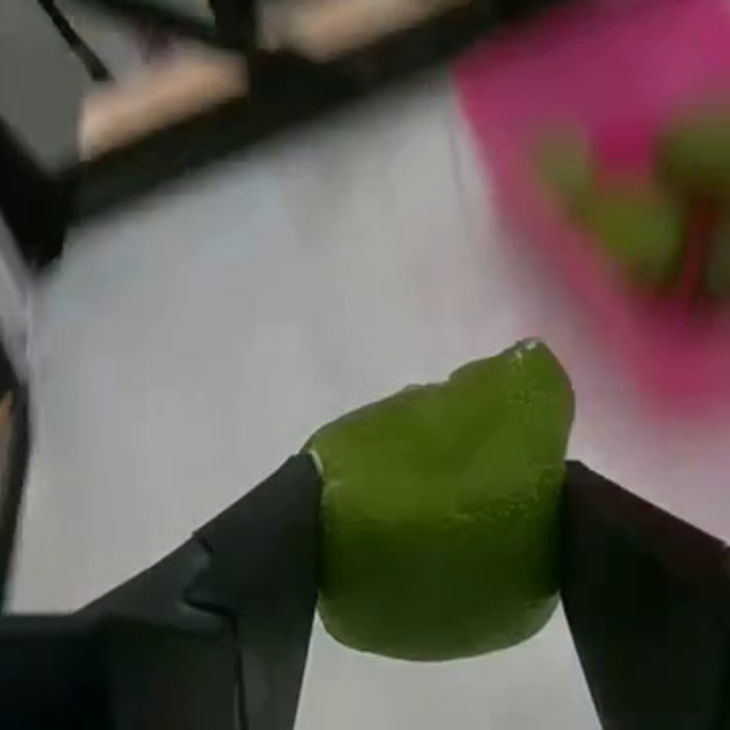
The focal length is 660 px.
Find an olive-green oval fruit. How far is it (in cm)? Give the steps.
Pixel: (443, 459)
Endpoints: (437, 384), (457, 657)
Span in pixels = √((457 - 437)² + (657 - 384)²) = 274 px
Actual span ≈ 4.1 cm
Distance from the camera = focal length · actual span / span in pixels = 660 · 4.1 / 274 = 9.9 cm
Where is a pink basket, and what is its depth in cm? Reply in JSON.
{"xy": [591, 69], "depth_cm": 31.2}
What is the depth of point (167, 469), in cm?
31.2
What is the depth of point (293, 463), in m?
0.101
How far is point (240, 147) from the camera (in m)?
0.435
